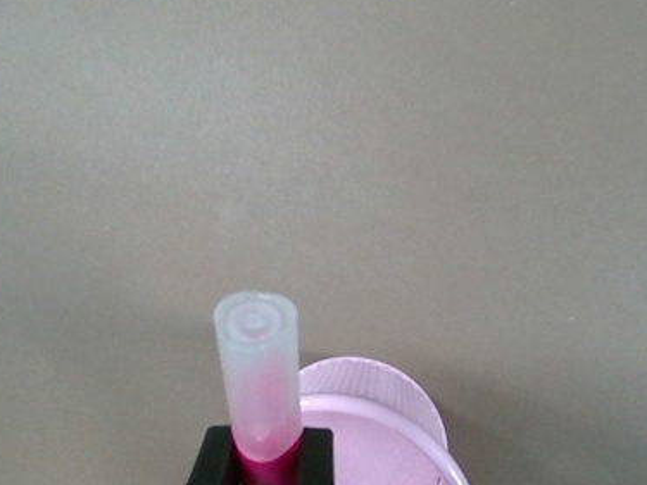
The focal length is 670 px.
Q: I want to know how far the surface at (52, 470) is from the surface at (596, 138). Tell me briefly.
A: Estimated: 0.281 metres.
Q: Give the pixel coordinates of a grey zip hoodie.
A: This image doesn't seem to have a grey zip hoodie in it.
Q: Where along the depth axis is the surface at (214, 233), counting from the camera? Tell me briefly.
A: About 0.297 metres.
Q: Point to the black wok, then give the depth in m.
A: I'd need a view that shows the black wok, and this one doesn't.
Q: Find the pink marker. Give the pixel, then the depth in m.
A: (259, 401), 0.134 metres
